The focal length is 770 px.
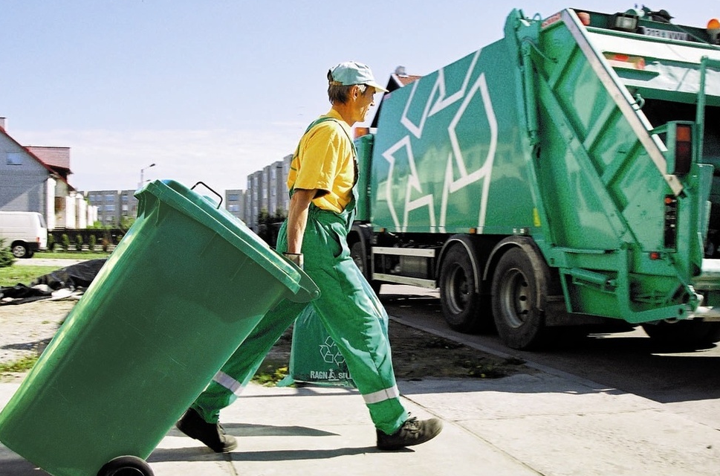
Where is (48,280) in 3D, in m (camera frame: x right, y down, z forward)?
(-4.43, 0.61, 10.91)

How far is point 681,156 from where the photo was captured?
5.24m

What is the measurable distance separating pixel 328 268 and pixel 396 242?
23.3 feet

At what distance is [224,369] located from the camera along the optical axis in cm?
354

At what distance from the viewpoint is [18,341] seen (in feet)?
22.3

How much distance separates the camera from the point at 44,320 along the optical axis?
8406 millimetres

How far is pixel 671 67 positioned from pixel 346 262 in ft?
13.8

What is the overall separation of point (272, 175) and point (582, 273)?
3182 centimetres

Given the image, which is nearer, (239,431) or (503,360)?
(239,431)

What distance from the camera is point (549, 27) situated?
6630 mm

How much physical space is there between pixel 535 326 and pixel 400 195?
3584 millimetres

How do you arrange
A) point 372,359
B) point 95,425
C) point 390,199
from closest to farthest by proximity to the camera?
point 95,425 → point 372,359 → point 390,199

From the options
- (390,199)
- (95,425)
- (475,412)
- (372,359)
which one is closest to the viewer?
(95,425)

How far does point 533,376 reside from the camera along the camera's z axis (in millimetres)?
5657

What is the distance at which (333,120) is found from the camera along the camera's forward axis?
11.7 feet

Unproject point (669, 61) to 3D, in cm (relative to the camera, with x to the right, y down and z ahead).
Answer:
(259, -148, 647)

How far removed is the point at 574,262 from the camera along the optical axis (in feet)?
20.9

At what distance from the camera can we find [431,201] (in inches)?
352

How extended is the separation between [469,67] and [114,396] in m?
5.97

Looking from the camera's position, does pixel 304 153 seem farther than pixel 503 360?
No

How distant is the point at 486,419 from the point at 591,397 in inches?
40.5

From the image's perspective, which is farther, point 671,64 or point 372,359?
point 671,64

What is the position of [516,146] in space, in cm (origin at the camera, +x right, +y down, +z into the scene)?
(142, -83, 702)
